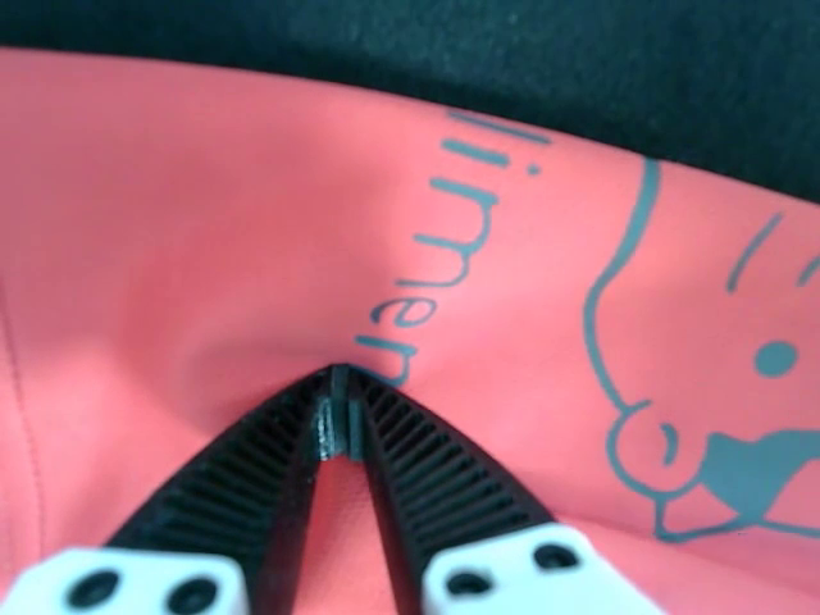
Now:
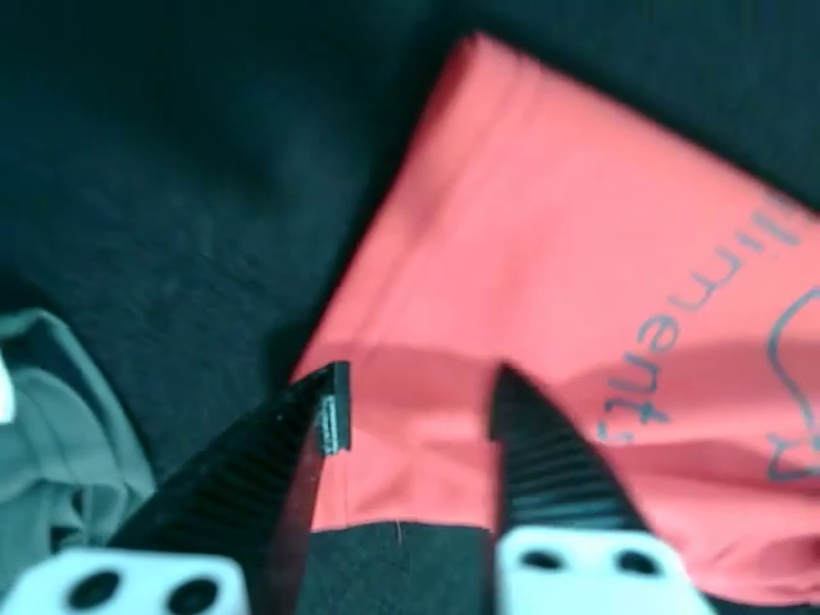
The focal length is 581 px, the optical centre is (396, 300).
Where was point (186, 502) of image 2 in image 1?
on the gripper
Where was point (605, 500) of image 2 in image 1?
on the gripper
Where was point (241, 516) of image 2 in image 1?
on the gripper
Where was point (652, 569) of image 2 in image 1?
on the gripper
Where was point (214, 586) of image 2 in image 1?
on the gripper
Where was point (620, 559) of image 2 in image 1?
on the gripper
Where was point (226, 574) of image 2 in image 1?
on the gripper
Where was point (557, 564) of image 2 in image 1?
on the gripper
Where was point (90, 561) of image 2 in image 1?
on the gripper
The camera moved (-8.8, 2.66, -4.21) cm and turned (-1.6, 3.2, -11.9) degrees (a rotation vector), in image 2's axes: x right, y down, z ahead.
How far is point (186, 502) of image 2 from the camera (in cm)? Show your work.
In image 1: it moves with the camera, so can't triangulate
Depth ~ 8.8 cm
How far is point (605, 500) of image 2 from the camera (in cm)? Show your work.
In image 1: it moves with the camera, so can't triangulate
Depth ~ 9.0 cm
